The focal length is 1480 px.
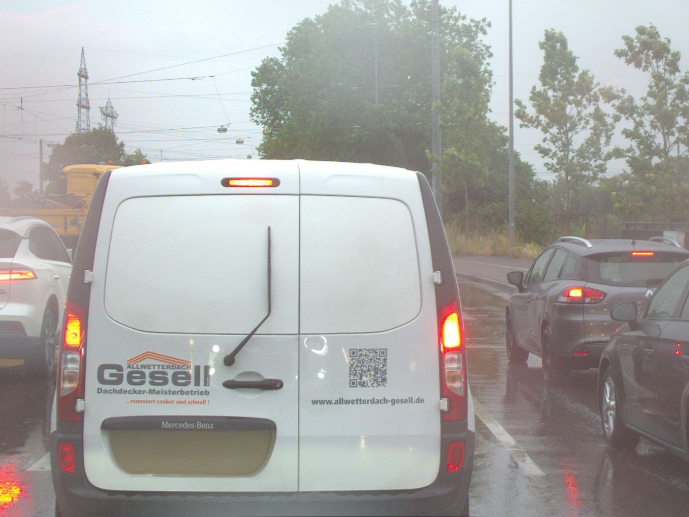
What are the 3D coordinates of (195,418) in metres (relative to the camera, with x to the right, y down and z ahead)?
(-0.58, 0.62, 5.76)

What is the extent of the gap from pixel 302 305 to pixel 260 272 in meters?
0.21

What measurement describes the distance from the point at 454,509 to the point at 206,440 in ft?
3.30

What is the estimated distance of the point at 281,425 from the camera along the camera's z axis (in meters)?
5.75

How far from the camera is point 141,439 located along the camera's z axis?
573cm

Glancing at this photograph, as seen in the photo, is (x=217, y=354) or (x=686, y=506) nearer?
(x=217, y=354)

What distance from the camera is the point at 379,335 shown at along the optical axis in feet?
19.0

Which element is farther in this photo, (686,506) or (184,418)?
(686,506)

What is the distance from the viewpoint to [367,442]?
18.9 ft

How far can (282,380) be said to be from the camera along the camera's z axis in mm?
5789

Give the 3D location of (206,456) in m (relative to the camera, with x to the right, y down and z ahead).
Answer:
(-0.53, 0.76, 5.72)

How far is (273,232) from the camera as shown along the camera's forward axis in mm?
5787

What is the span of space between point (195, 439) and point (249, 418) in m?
0.23

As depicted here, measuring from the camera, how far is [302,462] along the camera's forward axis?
573cm

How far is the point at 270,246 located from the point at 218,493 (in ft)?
3.21

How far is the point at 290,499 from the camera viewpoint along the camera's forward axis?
18.8ft

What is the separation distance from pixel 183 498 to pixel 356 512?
2.22 ft

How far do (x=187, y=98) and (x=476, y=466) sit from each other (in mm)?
1831

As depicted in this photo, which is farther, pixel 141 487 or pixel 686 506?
pixel 686 506

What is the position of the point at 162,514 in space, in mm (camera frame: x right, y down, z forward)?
(-701, 982, 5703)

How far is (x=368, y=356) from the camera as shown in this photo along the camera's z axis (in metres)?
5.78
